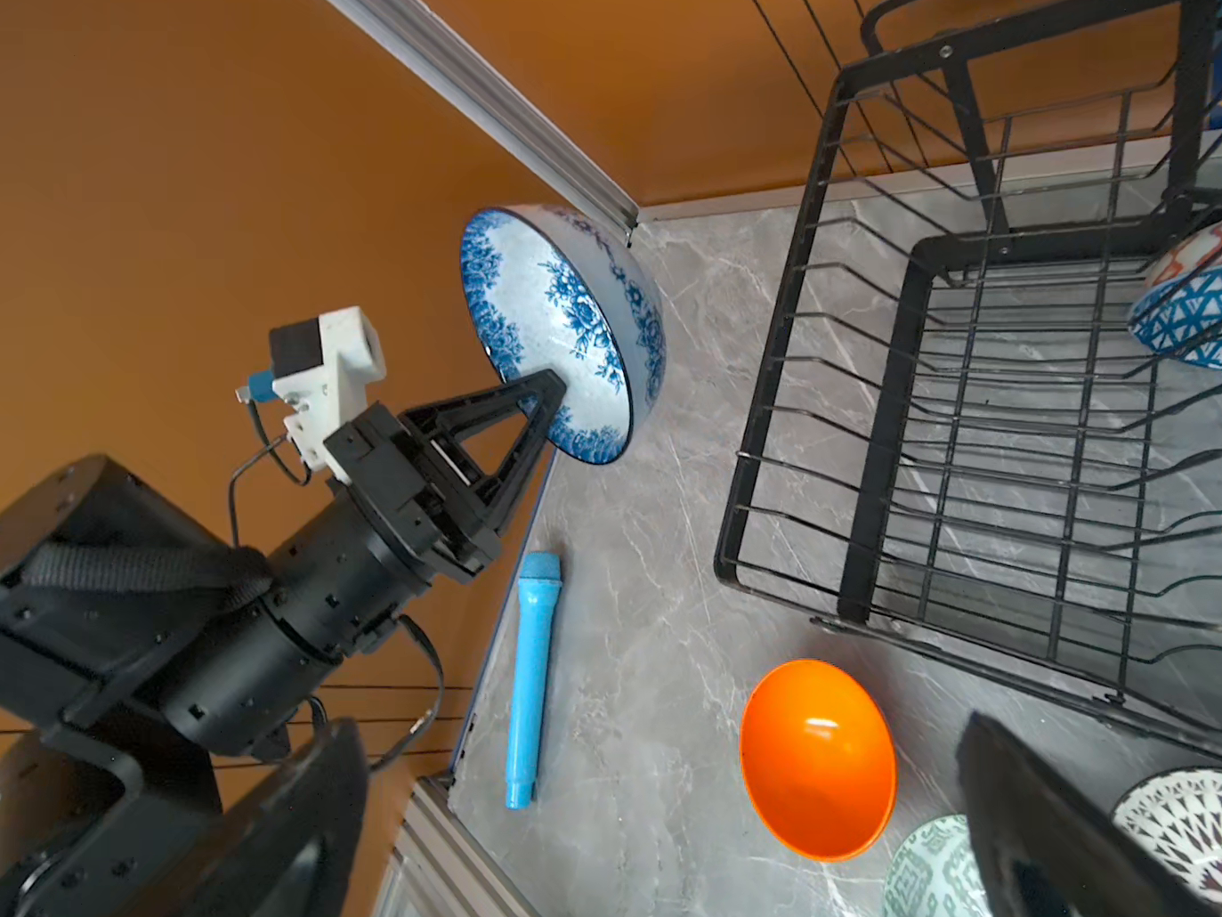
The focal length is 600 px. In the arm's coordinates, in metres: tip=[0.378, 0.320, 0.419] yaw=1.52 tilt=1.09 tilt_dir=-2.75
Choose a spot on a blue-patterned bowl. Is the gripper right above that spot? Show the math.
Blue-patterned bowl: pixel (564, 302)
Where the gripper would land: (1057, 729)
Error right in the image ≈ -0.124 m
Error up in the image ≈ 0.182 m
Image right, in the arm's axes = (cos(yaw), sin(yaw)) = (cos(1.52), sin(1.52)) = (0.051, 0.999)
Image up, in the arm's axes = (-sin(yaw), cos(yaw)) = (-0.999, 0.051)
Move = error right × image right + error up × image up = -0.124 × (0.051, 0.999) + 0.182 × (-0.999, 0.051) = (-0.188, -0.115) m
Goal = tip + move = (0.378, 0.320) + (-0.188, -0.115) = (0.190, 0.205) m
Distance to move = √((-0.188)² + (-0.115)²) = 0.220 m
Lined up (within 0.02 m)? 0.220 ≥ 0.02, so no
